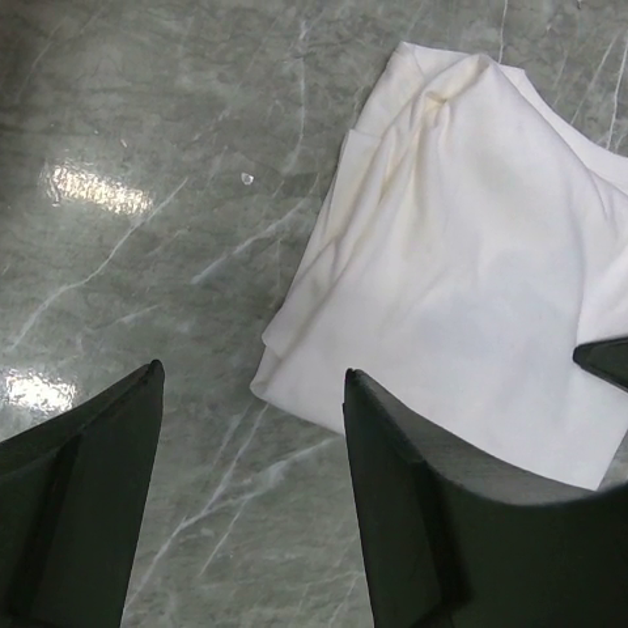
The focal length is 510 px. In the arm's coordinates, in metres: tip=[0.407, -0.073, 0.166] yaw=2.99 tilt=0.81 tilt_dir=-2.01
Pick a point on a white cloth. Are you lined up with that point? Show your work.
White cloth: at (486, 242)
Where the gripper would land if it went straight down: (186, 319)
Offset right in the picture ≈ 0.176 m
Offset up in the picture ≈ 0.047 m
Picture right, in the arm's axes = (cos(yaw), sin(yaw)) = (cos(2.99), sin(2.99)) = (-0.989, 0.151)
Picture up, in the arm's axes = (-sin(yaw), cos(yaw)) = (-0.151, -0.989)
Move = offset right × picture right + offset up × picture up = 0.176 × (-0.989, 0.151) + 0.047 × (-0.151, -0.989) = (-0.181, -0.020) m
Goal = tip + move = (0.407, -0.073) + (-0.181, -0.020) = (0.226, -0.093) m
Distance to move = √((-0.181)² + (-0.020)²) = 0.182 m
Lined up (within 0.02 m)? 0.182 ≥ 0.02, so no
